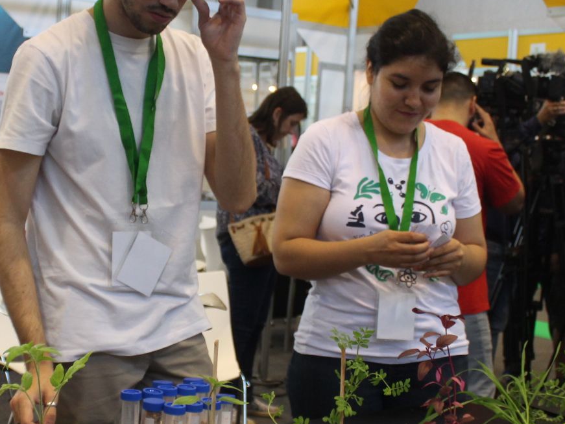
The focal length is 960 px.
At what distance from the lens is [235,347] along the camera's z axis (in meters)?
4.18

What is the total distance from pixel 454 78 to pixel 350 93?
6.94 metres

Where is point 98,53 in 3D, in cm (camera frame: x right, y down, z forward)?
(-30, -26, 157)

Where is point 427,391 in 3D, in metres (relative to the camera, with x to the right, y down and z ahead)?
(0.30, 0.37, 2.03)

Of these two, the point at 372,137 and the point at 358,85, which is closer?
the point at 372,137

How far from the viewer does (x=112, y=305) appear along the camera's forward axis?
1.53m

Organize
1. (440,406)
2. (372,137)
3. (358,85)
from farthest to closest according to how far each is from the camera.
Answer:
(358,85) > (372,137) > (440,406)

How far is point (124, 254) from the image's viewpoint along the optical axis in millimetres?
1534

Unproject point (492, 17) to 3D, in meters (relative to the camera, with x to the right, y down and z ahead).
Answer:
(2.53, -2.37, 12.23)

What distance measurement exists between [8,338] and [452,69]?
2.13 metres

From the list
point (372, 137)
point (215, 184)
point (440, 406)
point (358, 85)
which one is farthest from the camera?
point (358, 85)

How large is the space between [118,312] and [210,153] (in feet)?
1.14

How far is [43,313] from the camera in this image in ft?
5.05

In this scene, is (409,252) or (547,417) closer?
(547,417)

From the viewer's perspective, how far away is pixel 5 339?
3.74 m

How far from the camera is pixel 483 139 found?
3.23 meters

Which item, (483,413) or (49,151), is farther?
(483,413)

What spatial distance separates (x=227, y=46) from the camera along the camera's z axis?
155 cm

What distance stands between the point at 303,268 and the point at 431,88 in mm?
465

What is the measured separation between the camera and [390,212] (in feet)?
6.75

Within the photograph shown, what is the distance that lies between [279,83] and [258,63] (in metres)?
4.00

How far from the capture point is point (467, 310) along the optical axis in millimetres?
2783

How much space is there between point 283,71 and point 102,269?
155 inches
